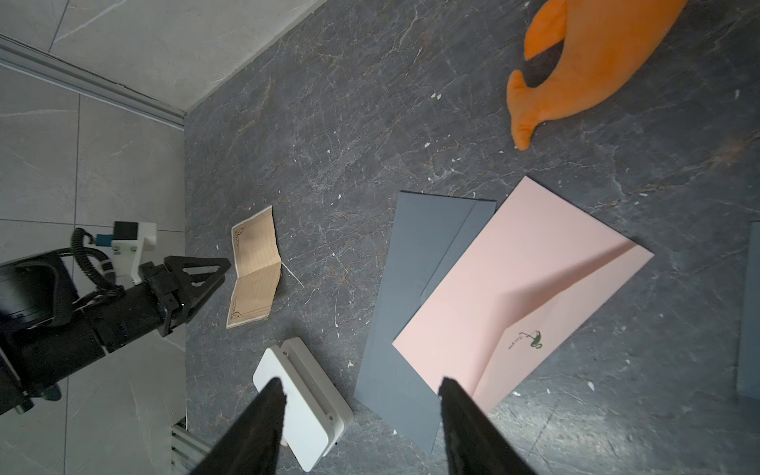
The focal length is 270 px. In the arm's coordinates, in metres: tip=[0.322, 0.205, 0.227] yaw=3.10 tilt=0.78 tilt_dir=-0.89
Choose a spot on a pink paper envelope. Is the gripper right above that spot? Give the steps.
Pink paper envelope: pixel (522, 288)
Spot straight below the gripper: (481, 310)
Gap right in the image ≈ 0.037 m
Gap up in the image ≈ 0.023 m
Image right, in the arm's axes = (cos(yaw), sin(yaw)) = (cos(3.10), sin(3.10)) = (-0.999, 0.042)
Image up, in the arm's axes = (-sin(yaw), cos(yaw)) = (-0.042, -0.999)
Move = gap right * image right + gap up * image up = 0.037 * (-0.999, 0.042) + 0.023 * (-0.042, -0.999) = (-0.038, -0.021) m
Target = tip + move = (0.322, 0.205) + (-0.038, -0.021) = (0.284, 0.184) m
Distance to move = sqrt((-0.038)^2 + (-0.021)^2) = 0.043 m
Lined up (within 0.02 m)? 0.043 >= 0.02, so no
